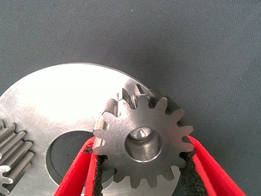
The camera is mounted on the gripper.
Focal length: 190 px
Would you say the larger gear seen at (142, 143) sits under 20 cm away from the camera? yes
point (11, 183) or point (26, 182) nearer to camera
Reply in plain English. Point (11, 183), I think.
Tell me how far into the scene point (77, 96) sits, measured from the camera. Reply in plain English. Close to 11.6 cm.
